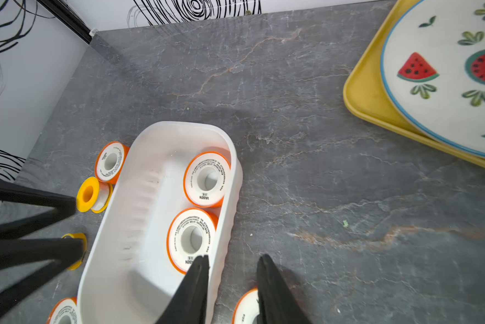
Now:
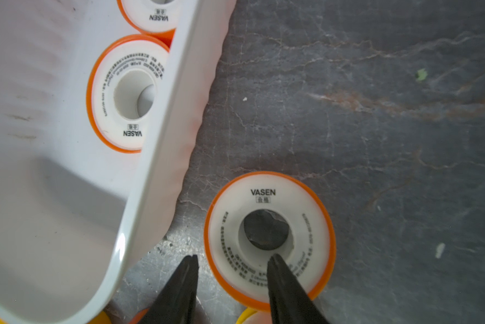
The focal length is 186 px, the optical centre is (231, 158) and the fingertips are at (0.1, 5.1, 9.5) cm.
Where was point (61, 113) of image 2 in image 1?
[146, 242]
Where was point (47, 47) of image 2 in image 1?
[143, 205]
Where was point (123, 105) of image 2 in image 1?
[184, 244]
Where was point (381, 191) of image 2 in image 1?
[337, 298]
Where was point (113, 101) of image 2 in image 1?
[180, 242]
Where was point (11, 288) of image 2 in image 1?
out of view
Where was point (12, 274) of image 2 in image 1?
out of view
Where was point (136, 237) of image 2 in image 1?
out of view
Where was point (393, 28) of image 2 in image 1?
[326, 196]
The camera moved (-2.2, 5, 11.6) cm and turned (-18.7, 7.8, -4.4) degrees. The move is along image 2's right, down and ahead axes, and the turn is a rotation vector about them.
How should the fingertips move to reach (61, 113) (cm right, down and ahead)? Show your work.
Match in image 1: (146, 242)
Lens distortion: small, but non-square pixels can throw off triangulation
Estimated depth ≈ 16.3 cm
Right of the camera ≈ -15.0 cm
Down from the camera ≈ -3.6 cm
Offset = (right, down, depth) − fingertips = (-15.0, -3.6, 16.3) − (0.1, 5.1, 9.5) = (-15.1, -8.7, 6.8) cm
Between the fingers? no
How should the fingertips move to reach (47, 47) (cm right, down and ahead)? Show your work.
Match in image 1: (143, 205)
Lens distortion: small, but non-square pixels can throw off triangulation
Estimated depth ≈ 15.2 cm
Right of the camera ≈ -15.2 cm
Down from the camera ≈ -8.5 cm
Offset = (right, down, depth) − fingertips = (-15.2, -8.5, 15.2) − (0.1, 5.1, 9.5) = (-15.3, -13.6, 5.7) cm
Between the fingers? no
